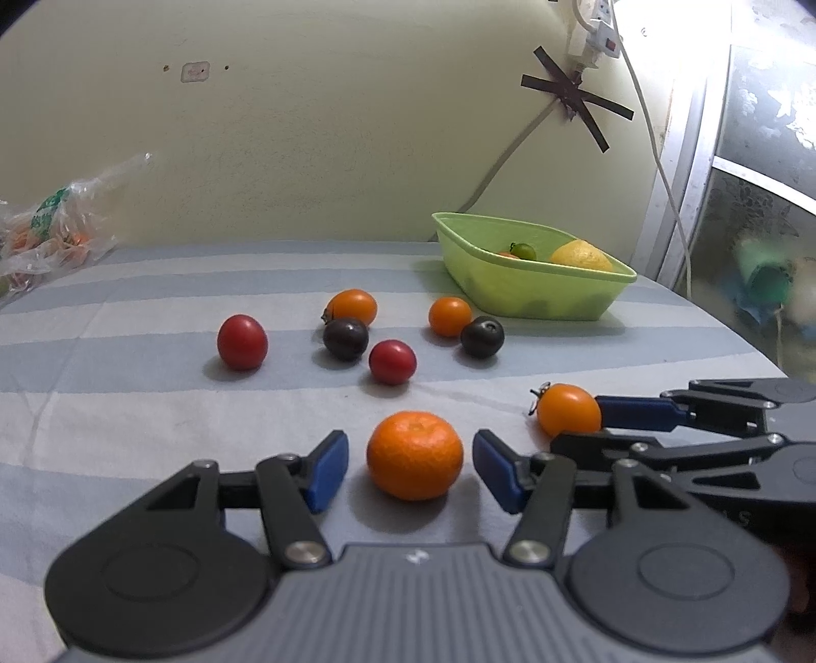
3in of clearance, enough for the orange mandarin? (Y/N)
Y.
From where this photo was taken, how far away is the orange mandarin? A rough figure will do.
5in.
